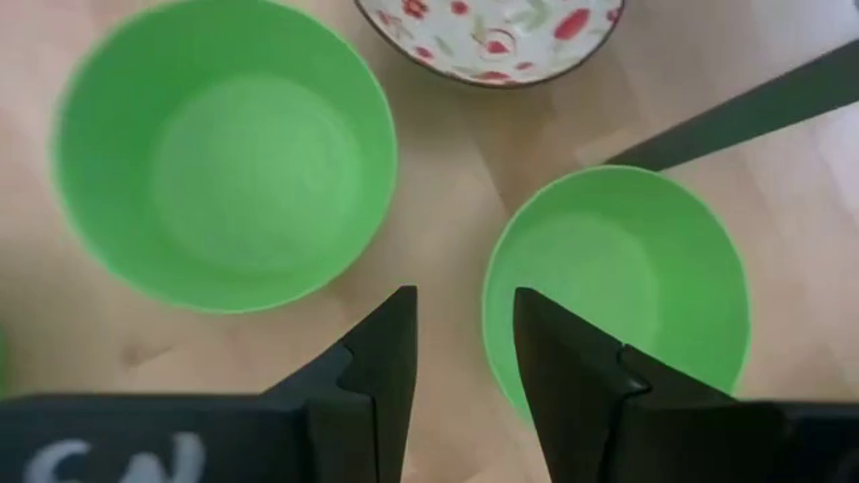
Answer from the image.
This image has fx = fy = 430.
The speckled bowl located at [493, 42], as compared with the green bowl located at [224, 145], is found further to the right in the image.
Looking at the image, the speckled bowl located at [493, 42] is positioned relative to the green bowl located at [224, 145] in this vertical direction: up.
